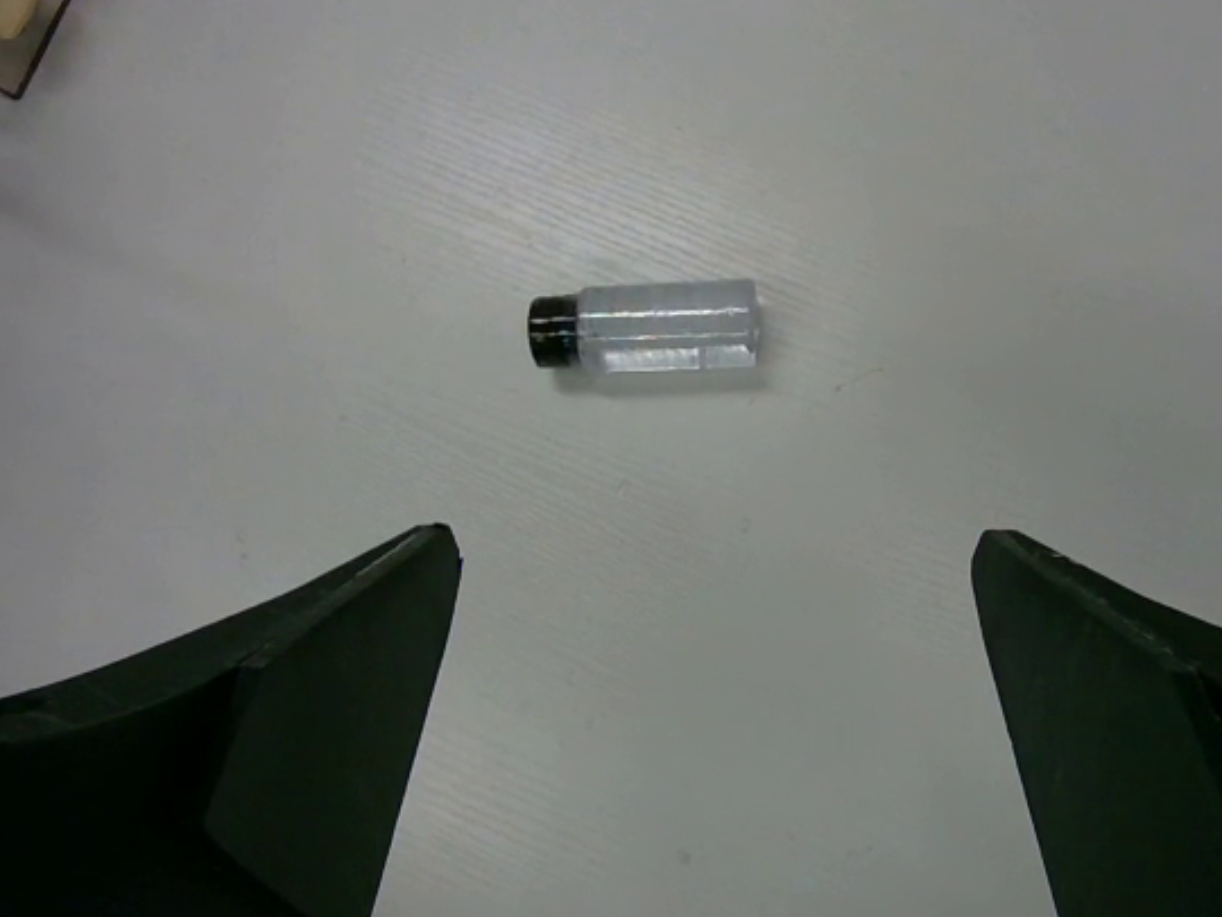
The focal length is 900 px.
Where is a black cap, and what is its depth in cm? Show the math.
Location: (553, 313)
Edge pixels: (551, 298), (554, 368)
Span in pixels = √((554 − 551)² + (368 − 298)²) = 70 px
Physical span ≈ 2.8 cm
Depth = focal length × physical span / span in pixels = 900 × 2.8 / 70 = 36.0 cm
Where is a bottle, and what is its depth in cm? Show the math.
Location: (664, 324)
Edge pixels: (528, 334), (758, 323)
Span in pixels = √((758 − 528)² + (334 − 323)²) = 230 px
Physical span ≈ 9.1 cm
Depth = focal length × physical span / span in pixels = 900 × 9.1 / 230 = 35.6 cm
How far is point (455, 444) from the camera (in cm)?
37.8
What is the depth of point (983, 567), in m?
0.14
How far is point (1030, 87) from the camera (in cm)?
37.5
